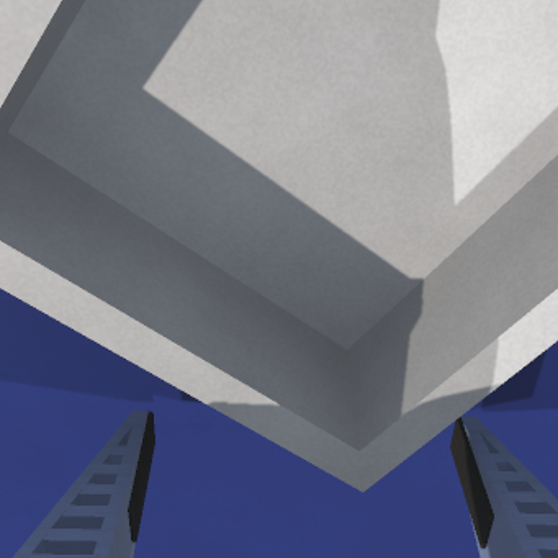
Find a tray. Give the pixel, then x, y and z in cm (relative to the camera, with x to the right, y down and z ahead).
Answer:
(334,110), at (0.9, -2.8, 12.0)

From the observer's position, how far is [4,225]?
104 mm

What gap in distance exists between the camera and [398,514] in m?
0.181

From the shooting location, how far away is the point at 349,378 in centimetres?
14.0

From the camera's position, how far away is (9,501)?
17.9 centimetres

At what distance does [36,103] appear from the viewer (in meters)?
0.119

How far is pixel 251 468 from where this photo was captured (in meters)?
0.172

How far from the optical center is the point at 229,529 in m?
0.184

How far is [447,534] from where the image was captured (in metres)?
0.185
